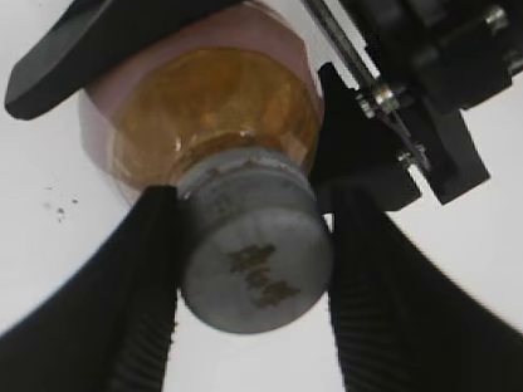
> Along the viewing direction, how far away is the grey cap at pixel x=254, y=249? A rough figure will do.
105 mm
